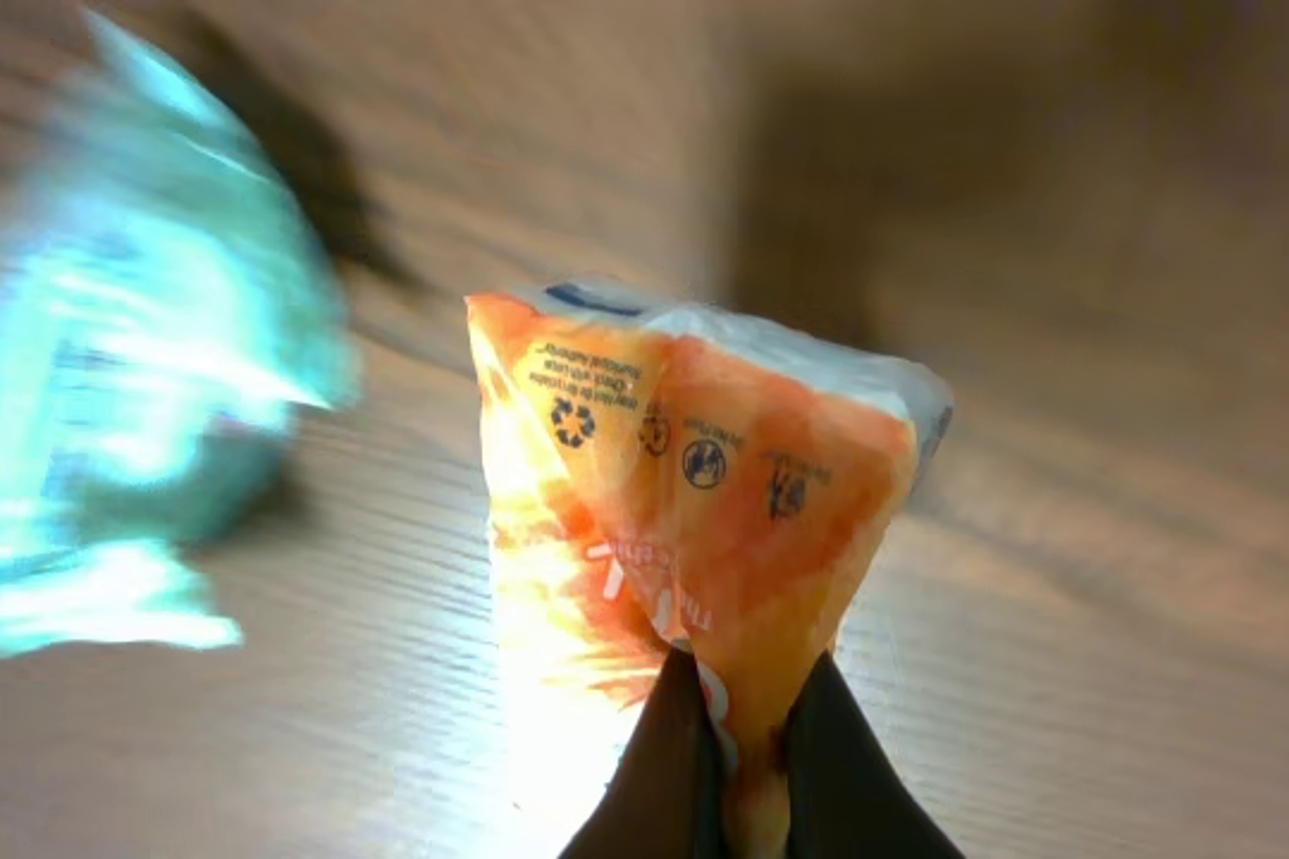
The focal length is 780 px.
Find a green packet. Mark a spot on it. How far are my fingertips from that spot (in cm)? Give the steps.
Where the fingertips would meet: at (728, 710), depth ≈ 9.5 cm
Green packet: at (161, 344), depth ≈ 12.7 cm
Ahead = object depth - fingertip depth = 12.7 - 9.5 = 3.2 cm
Right of the fingertips ≈ -9.4 cm
Down from the fingertips ≈ -4.8 cm
Straight-line distance = √(ahead² + right² + down²) = √(3.2² + (-9.4)² + (-4.8)²) = 11.0 cm
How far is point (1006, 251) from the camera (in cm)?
15.0
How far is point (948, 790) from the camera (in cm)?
17.3
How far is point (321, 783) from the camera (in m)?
0.19
